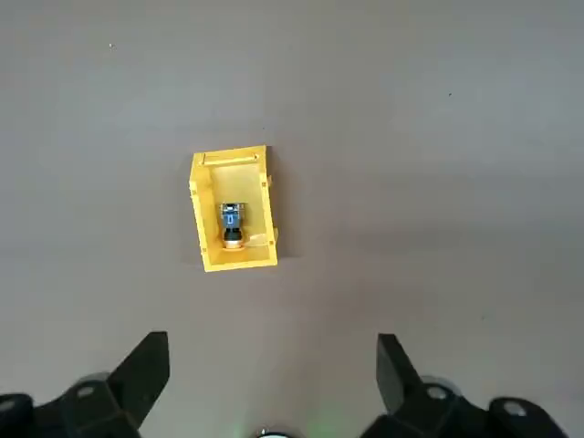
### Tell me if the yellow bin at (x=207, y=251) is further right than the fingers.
no

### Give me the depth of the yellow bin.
20.7 in

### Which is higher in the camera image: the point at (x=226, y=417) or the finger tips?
the finger tips

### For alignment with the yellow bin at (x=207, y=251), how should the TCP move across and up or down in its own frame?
5.0 in left / 1.5 in down

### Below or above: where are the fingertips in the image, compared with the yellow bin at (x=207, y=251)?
below

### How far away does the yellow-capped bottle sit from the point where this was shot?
22.1 in

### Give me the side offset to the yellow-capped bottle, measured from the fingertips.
3.8 in left

